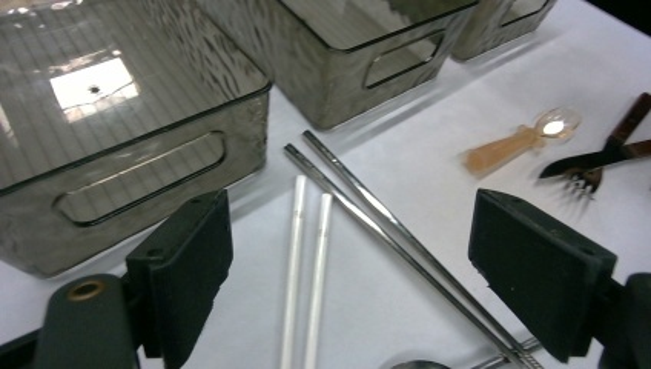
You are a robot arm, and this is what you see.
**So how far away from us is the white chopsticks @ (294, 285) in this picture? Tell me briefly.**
Roughly 20.0 centimetres.

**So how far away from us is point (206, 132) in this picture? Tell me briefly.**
Roughly 17.2 centimetres.

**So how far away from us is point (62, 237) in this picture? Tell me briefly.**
Roughly 16.1 centimetres.

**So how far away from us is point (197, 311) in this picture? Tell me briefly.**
Roughly 7.4 centimetres.

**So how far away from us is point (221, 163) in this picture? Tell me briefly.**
Roughly 20.1 centimetres.

